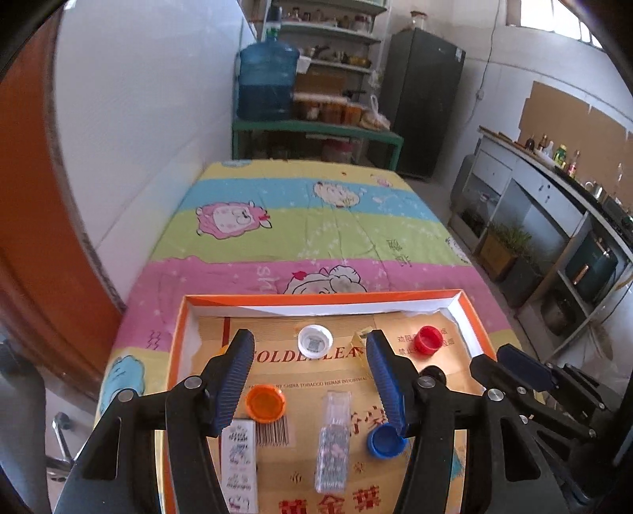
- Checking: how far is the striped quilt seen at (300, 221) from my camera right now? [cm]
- about 36.5 cm
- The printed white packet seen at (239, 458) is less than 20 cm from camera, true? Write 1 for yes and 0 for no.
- 1
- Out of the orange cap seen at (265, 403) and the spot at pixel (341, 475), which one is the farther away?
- the orange cap seen at (265, 403)
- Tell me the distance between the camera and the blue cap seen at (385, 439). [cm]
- about 14.8 cm
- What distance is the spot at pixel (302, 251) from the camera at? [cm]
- about 31.4 cm
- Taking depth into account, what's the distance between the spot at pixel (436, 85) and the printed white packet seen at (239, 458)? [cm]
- about 244.9 cm
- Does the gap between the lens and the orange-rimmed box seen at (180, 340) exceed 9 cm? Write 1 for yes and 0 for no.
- 1
